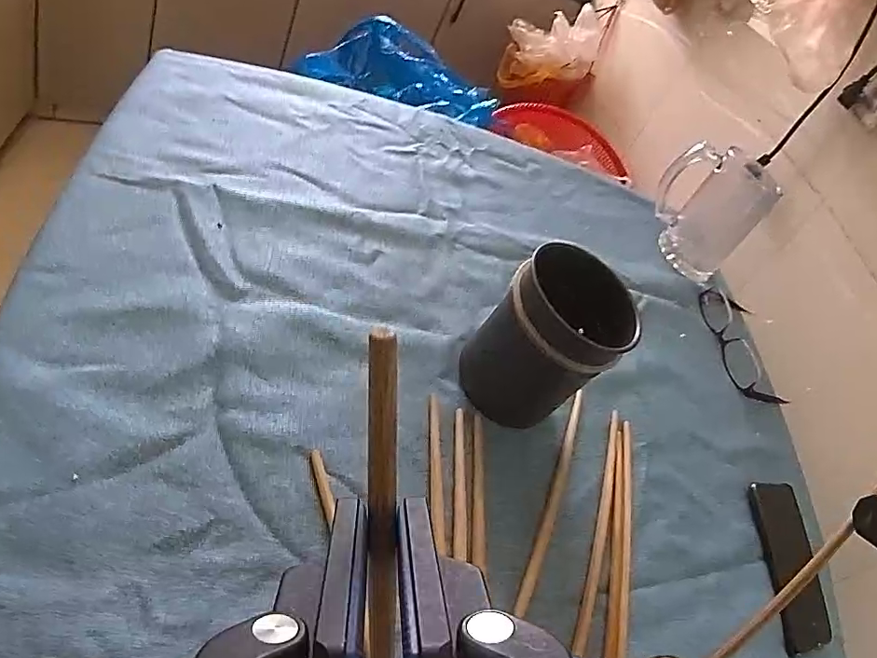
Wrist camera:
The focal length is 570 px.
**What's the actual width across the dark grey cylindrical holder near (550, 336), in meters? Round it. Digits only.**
0.07

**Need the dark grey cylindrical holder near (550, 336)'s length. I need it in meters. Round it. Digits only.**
0.13

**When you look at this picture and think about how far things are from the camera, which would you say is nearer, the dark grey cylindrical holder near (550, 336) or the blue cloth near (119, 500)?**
blue cloth

